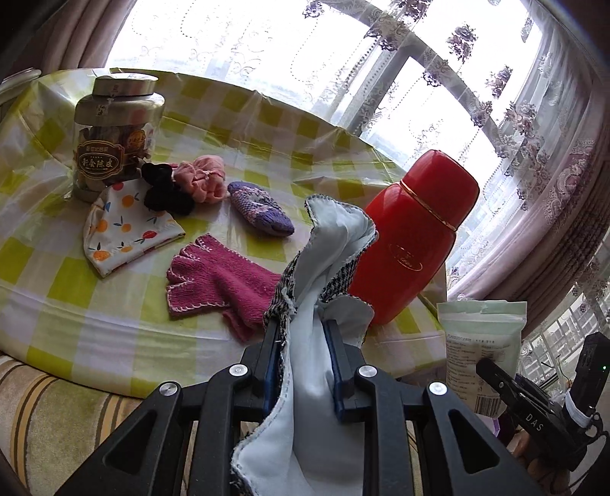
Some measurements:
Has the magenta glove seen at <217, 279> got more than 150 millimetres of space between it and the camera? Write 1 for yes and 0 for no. 1
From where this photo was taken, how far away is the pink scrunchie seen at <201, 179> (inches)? 11.3 inches
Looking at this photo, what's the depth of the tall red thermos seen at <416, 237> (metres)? 0.226 metres
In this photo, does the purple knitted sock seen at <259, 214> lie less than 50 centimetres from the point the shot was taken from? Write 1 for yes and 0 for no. 1
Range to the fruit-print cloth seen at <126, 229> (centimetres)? 22.4 centimetres
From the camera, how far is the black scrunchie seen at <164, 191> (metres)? 0.250 metres
